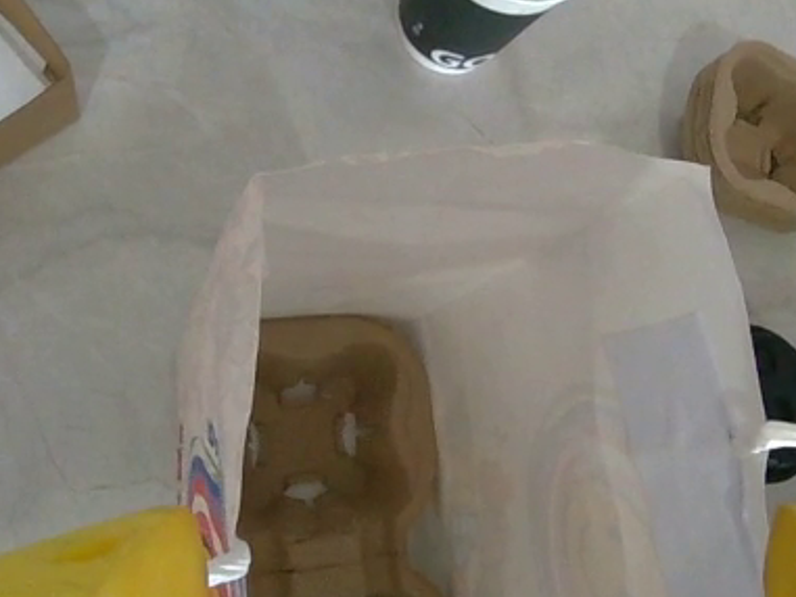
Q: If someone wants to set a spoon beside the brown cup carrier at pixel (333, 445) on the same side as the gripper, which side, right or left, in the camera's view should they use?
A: right
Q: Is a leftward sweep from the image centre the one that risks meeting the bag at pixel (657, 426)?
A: no
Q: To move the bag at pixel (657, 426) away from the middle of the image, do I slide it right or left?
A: right
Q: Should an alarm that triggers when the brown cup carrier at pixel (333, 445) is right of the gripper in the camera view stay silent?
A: yes
